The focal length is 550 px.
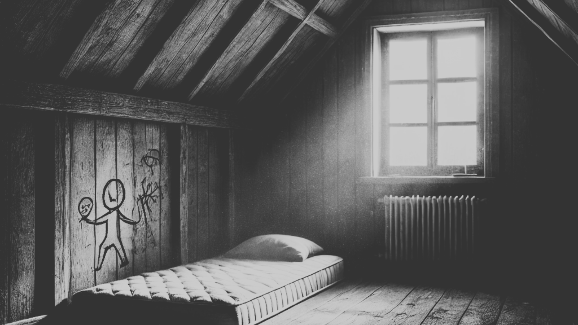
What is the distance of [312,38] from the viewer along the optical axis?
5125mm

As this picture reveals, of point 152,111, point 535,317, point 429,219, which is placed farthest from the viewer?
point 429,219

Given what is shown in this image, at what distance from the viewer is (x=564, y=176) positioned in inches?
186

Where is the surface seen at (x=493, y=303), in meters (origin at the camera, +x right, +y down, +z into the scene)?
(1.46, 1.00, 3.93)

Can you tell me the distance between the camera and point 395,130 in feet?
17.5

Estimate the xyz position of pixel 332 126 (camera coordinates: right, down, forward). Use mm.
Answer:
(430, -356, 5422)

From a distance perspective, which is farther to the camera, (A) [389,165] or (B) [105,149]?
(A) [389,165]

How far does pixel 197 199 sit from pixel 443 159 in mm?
2304

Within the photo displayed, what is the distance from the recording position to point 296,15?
4.49 m

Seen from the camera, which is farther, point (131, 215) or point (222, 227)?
point (222, 227)

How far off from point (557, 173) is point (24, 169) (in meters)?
4.15

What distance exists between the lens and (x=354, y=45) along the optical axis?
5.34 m

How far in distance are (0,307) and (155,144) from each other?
1681mm

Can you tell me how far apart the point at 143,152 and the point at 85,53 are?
1049mm

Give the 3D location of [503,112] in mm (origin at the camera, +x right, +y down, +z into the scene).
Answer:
(1895, -443, 4879)

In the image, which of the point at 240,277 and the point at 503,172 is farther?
the point at 503,172

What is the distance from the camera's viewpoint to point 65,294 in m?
3.47

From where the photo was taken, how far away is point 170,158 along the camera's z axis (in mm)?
4547

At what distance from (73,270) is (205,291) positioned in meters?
0.90

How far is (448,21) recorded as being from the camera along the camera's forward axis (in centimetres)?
502

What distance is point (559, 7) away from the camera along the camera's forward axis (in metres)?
3.42

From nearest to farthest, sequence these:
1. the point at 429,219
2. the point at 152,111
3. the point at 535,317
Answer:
the point at 535,317 < the point at 152,111 < the point at 429,219

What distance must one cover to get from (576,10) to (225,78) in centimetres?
269
